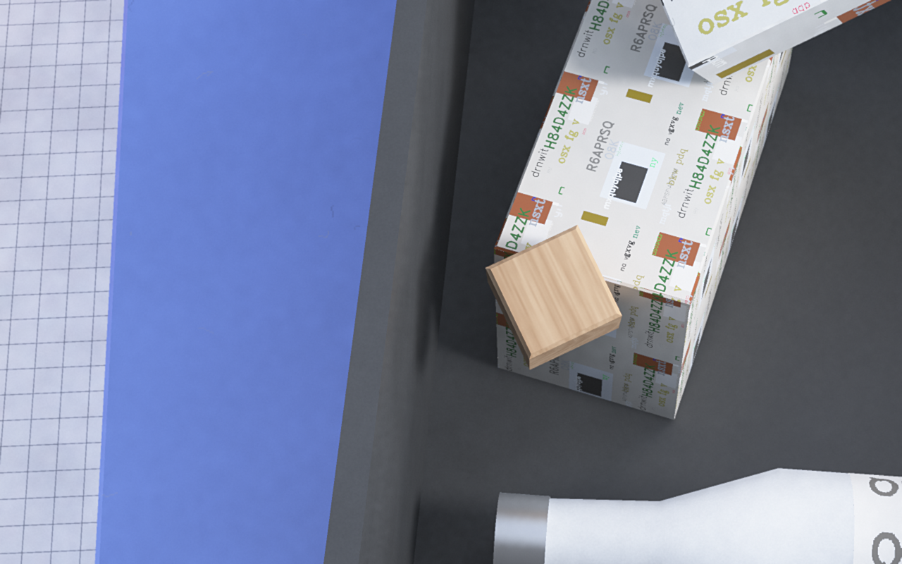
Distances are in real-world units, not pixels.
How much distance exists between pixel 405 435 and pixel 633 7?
0.18 meters

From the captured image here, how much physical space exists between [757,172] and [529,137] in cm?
8.9

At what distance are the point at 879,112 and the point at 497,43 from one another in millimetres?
153

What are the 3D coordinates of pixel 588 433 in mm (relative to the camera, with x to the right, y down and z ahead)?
(50, 55, 770)

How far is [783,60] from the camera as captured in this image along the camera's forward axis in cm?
80.0

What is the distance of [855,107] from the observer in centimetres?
83.2

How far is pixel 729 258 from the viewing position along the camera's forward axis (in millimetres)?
802

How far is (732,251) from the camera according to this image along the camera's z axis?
80.3cm

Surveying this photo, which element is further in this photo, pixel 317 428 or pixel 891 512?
pixel 317 428

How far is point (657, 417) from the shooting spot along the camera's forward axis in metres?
0.77

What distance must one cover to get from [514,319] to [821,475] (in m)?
0.12

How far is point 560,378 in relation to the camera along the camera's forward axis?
772 millimetres

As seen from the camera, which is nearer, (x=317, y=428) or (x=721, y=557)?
(x=721, y=557)

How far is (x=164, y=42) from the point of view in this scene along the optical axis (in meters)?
0.86

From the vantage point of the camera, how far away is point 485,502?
0.76 metres

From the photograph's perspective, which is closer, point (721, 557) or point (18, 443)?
point (721, 557)

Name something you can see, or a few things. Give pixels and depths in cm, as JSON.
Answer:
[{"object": "cube", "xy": [553, 297], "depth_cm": 66.7}]

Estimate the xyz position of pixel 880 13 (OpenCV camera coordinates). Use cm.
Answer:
(17.2, -10.8, 85.3)
